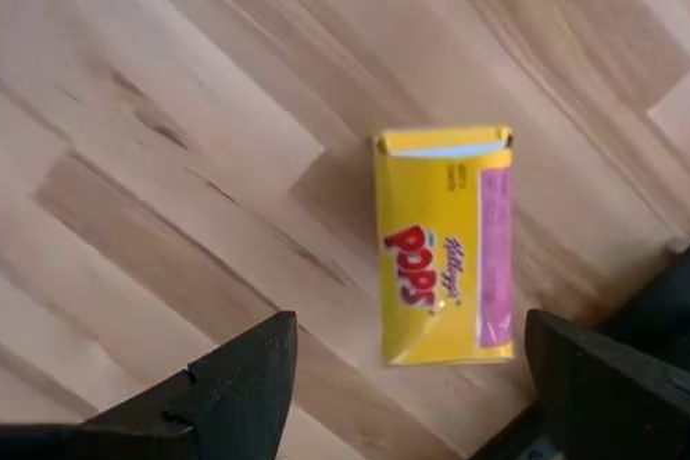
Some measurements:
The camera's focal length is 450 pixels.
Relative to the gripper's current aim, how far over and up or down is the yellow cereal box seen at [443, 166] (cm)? Jog 0.8 cm to the right and 3.4 cm up.
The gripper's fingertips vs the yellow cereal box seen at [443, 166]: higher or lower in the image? The gripper's fingertips are lower in the image.
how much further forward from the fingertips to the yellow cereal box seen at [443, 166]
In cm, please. Approx. 2.8 cm.
